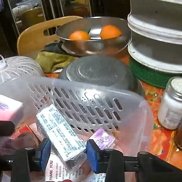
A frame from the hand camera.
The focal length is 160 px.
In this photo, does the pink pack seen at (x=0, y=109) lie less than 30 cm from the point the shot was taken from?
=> yes
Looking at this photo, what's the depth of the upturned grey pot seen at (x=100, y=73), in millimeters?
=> 378 mm or so.
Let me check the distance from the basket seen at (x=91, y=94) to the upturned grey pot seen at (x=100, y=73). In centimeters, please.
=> Approximately 12.8 cm.
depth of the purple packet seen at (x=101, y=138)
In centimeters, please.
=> Its depth is about 27.4 cm.
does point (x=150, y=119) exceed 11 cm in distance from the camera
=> yes
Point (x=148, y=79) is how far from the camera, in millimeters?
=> About 435 mm from the camera.
